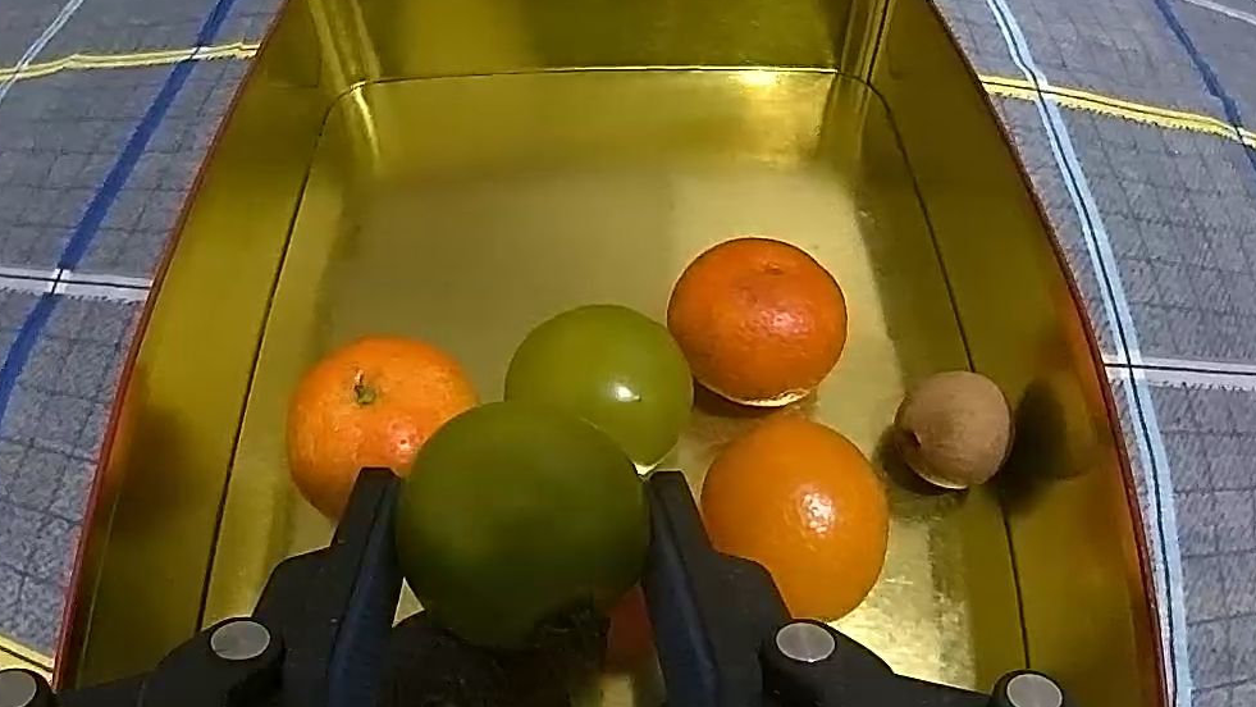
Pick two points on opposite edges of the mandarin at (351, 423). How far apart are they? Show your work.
True size ≈ 3.8 cm
Endpoints: (288, 468), (447, 355)
Size in pixels = √((447 - 288)² + (468 - 355)²) = 195 px
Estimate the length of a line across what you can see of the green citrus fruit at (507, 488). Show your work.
True size ≈ 3.1 cm
Endpoints: (474, 407), (560, 615)
Size in pixels = √((560 - 474)² + (615 - 407)²) = 225 px
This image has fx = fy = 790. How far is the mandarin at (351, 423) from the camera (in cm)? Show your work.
Distance = focal length · true size / size in pixels = 790 · 3.8 / 195 = 15.4 cm
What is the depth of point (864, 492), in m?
0.128
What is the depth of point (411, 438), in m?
0.142
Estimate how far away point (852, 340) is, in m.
0.178
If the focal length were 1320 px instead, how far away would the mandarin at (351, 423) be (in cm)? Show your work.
Distance = focal length · true size / size in pixels = 1320 · 3.8 / 195 = 25.7 cm
